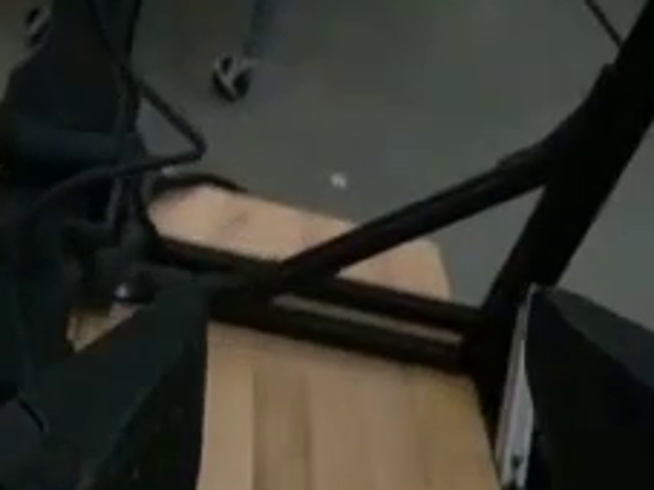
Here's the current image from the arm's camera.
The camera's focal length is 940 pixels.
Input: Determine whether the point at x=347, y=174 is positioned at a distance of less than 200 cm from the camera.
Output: no
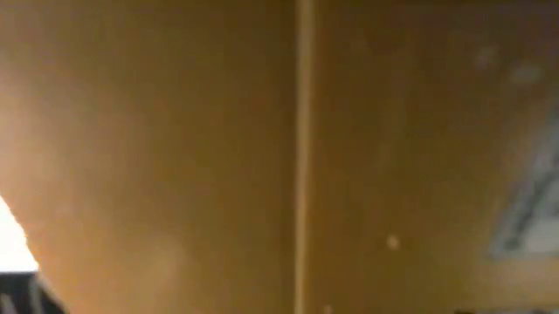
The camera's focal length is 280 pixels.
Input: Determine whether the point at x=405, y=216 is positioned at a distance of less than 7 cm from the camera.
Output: yes
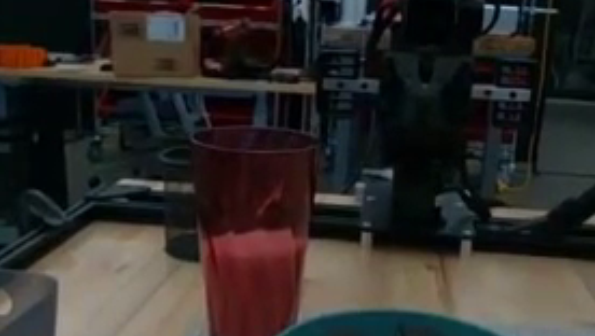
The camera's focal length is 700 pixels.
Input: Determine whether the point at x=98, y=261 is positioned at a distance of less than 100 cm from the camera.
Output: yes
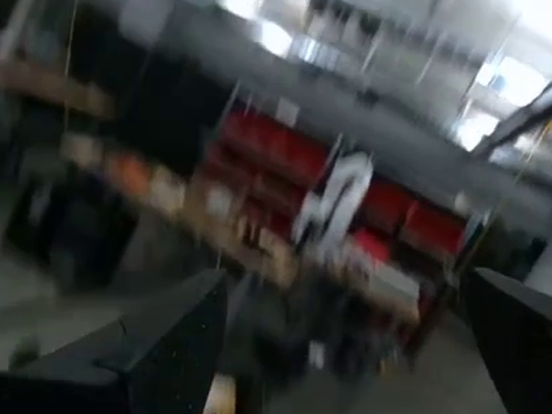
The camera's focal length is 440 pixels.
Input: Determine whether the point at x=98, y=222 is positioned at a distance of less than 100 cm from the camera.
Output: no
